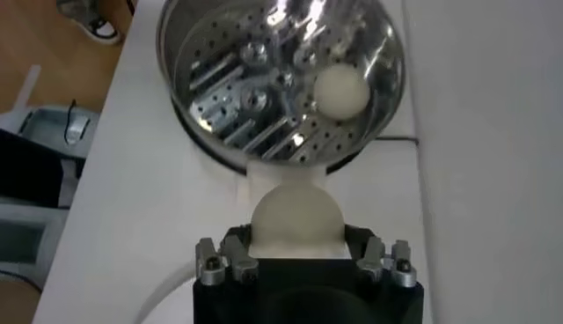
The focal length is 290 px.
Operator: Need to know if the steamer at (220,106) is further from the camera than the spot at (21,226).
Robot: No
Operator: I need to know: is the spot at (296,195) over 5 inches from the camera?
Robot: Yes
Operator: Which one is more in the foreground, the spot at (520,157) or the spot at (81,251)?
Robot: spot at (520,157)
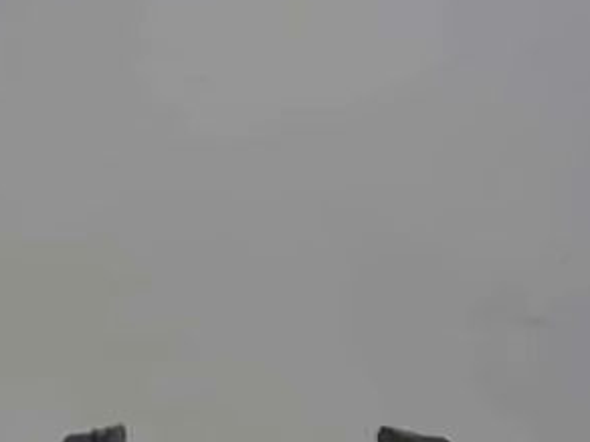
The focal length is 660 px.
Operator: Need to know if the spot at (37,124) is further from the camera than the spot at (247,297).
Robot: Yes
Operator: I need to know: is the spot at (386,348) over 10 inches from the camera?
Robot: Yes
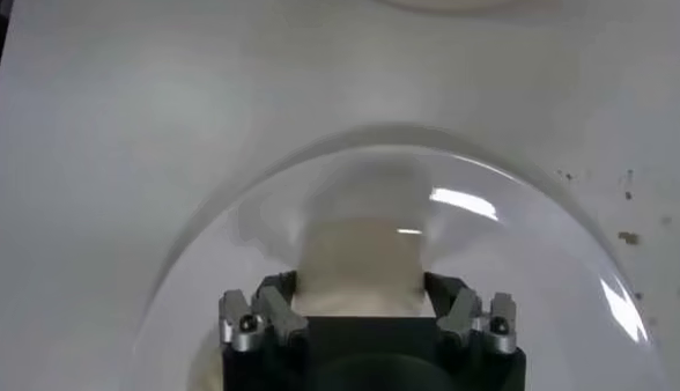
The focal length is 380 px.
Operator: I need to know: is the spot at (171,238) over 6 inches from the camera?
Robot: Yes
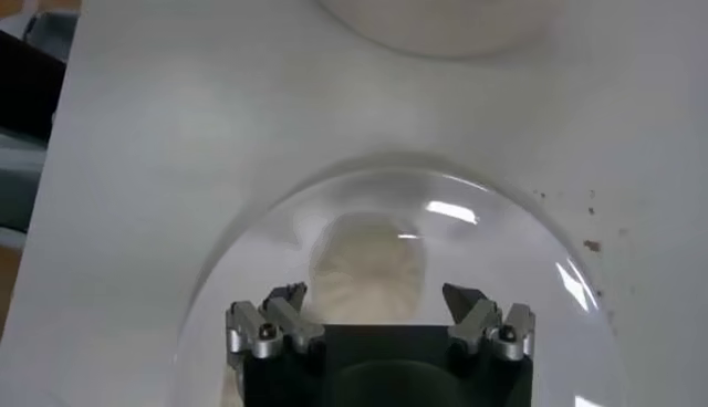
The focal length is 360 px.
Operator: I need to know: is the spot at (617,175) over 30 inches from the camera?
Robot: No
